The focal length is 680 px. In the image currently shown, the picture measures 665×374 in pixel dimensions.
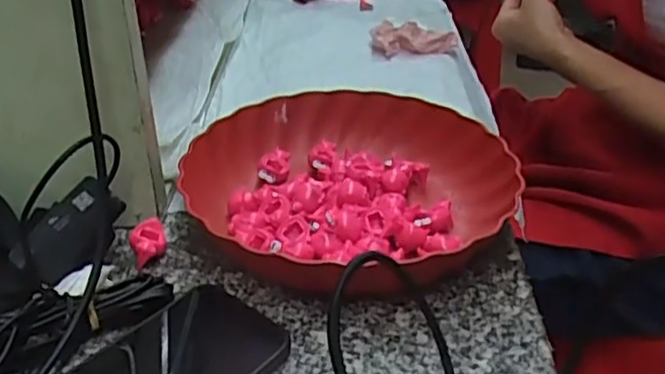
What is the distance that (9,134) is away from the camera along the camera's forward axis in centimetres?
48.6

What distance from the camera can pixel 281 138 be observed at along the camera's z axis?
2.063 ft

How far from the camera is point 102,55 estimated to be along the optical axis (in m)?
0.46

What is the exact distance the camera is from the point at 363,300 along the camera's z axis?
450 mm

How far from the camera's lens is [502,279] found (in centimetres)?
47.6

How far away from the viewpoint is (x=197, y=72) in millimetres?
722

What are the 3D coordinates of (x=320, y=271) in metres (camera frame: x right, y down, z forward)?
(-0.007, 0.052, 0.419)

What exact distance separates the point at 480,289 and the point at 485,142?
0.465ft

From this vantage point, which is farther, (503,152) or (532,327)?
(503,152)

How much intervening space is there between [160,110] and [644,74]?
463 millimetres

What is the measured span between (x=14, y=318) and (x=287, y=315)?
16.2cm

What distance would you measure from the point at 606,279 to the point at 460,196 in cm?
28.3

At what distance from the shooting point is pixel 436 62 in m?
0.86

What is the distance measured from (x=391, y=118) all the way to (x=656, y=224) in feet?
1.06

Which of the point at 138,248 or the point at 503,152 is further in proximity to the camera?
the point at 503,152

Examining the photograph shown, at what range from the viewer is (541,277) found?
74.7cm

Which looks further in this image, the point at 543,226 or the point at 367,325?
the point at 543,226

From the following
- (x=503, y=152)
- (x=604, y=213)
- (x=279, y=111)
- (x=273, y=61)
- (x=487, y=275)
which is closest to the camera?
(x=487, y=275)

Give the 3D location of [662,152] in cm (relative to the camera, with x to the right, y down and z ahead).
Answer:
(32.7, -3.4, 67.9)

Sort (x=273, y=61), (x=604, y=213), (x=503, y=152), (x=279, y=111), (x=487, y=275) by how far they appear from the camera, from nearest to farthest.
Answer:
(x=487, y=275)
(x=503, y=152)
(x=279, y=111)
(x=604, y=213)
(x=273, y=61)

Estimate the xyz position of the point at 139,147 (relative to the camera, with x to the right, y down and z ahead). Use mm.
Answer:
(-139, -29, 495)

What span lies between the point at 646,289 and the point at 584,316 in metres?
0.07

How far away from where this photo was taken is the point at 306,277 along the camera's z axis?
1.402ft
